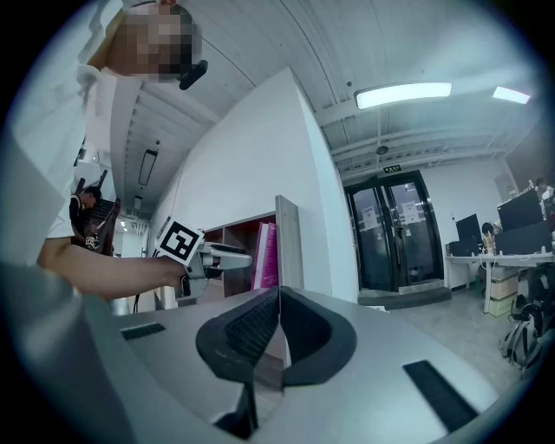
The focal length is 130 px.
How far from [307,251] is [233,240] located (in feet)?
0.97

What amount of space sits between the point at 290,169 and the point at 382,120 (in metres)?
2.09

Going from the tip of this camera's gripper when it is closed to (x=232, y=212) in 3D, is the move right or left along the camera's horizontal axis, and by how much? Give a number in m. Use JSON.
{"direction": "left", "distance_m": 0.246}

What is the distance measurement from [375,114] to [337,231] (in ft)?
6.58

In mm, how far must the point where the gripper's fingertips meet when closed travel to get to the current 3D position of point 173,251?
189

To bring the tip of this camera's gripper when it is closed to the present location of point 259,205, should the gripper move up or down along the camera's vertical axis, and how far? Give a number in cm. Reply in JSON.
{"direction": "up", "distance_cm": 12.6}

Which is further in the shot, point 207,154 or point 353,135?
point 353,135

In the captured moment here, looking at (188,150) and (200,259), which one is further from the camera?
(188,150)

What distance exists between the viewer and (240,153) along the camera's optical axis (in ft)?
2.62

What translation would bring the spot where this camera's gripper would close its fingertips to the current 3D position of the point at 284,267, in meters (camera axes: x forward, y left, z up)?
(0.222, -0.023, -0.068)

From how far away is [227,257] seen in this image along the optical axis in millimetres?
259

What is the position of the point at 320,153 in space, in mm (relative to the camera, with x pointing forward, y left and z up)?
(668, -233, 375)

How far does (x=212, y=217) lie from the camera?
815 mm

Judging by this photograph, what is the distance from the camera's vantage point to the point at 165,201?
2164 millimetres

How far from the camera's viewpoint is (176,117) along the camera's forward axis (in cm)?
122.3

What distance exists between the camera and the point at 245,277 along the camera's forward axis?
533 mm

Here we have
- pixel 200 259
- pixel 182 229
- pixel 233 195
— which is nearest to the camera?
pixel 182 229

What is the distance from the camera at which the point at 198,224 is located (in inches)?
36.99

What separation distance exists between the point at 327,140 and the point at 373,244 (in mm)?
2322

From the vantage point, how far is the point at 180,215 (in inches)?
49.90

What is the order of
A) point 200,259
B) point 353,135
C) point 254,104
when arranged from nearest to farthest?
point 200,259
point 254,104
point 353,135

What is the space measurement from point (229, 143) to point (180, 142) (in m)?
1.48

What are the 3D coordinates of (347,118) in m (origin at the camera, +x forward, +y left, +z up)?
(1.443, -0.966, 1.447)

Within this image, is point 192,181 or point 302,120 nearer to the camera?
point 302,120

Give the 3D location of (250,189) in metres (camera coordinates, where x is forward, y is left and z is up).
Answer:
(0.658, 0.148, 0.163)

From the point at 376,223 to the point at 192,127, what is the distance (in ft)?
12.68

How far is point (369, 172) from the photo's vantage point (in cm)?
228.2
